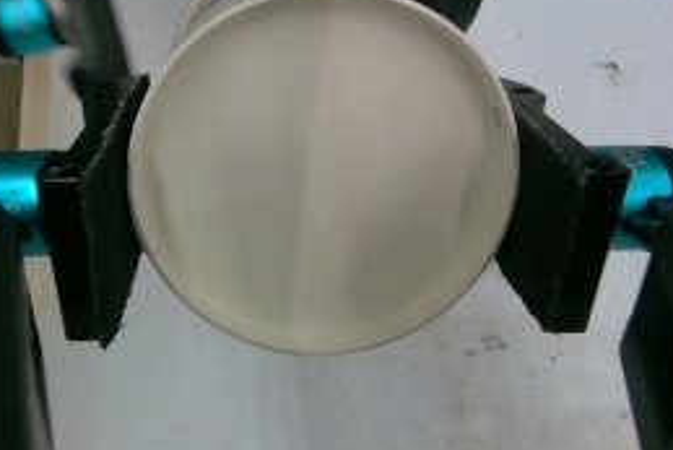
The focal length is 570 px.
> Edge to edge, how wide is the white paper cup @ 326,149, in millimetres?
Approx. 58 millimetres.
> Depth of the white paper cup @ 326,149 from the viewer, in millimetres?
Approx. 84 millimetres.
